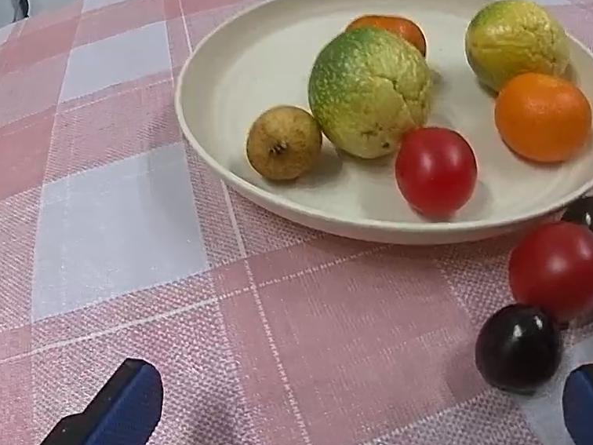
Query: If a detector's box slid from the small brown fruit near (283, 143) onto the red tomato near (436, 170) by mistake, did it slide right or left?
Result: Right.
Query: If a visual-servo error is the red tomato near (436, 170)'s pixel position minus the small brown fruit near (283, 143)'s, does the x part of that error point right or left?
Result: Right.
